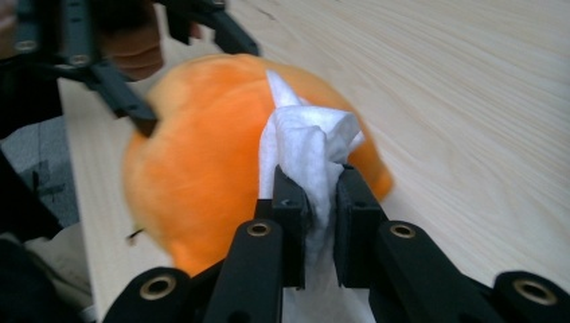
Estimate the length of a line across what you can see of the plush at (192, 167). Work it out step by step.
Physical span ≈ 10.0 cm
Edge pixels: (139, 225), (287, 66)
Span in pixels = √((287 − 139)² + (225 − 66)²) = 217 px
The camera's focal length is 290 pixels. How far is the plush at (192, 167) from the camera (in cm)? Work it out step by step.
Distance = focal length × physical span ÷ span in pixels = 290 × 10.0 ÷ 217 = 13.4 cm
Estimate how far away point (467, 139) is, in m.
0.211
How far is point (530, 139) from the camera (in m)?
0.202
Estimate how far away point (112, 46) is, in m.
0.193
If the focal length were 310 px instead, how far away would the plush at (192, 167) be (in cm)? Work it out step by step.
Distance = focal length × physical span ÷ span in pixels = 310 × 10.0 ÷ 217 = 14.3 cm
